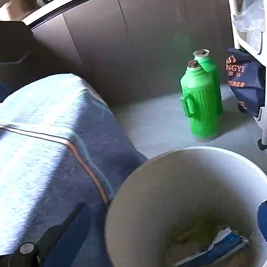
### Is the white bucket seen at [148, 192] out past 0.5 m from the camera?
No.

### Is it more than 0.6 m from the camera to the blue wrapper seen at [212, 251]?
No.

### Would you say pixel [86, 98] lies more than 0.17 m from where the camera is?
Yes.

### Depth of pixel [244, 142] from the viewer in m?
0.797

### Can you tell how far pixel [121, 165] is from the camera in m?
0.268

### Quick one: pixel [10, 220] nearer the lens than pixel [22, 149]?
Yes.

